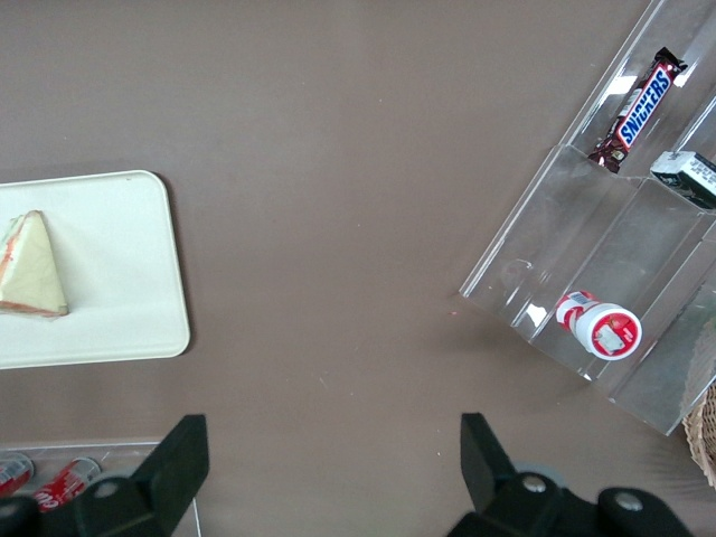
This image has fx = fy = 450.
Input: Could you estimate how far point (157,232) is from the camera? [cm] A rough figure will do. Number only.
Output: 61
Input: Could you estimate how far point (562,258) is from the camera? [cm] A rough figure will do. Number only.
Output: 58
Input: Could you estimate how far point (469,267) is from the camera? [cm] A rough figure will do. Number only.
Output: 59
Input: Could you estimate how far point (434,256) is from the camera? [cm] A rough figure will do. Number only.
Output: 59
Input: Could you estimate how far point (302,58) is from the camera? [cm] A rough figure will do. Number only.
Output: 56
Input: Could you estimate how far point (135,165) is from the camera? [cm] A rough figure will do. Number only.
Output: 60
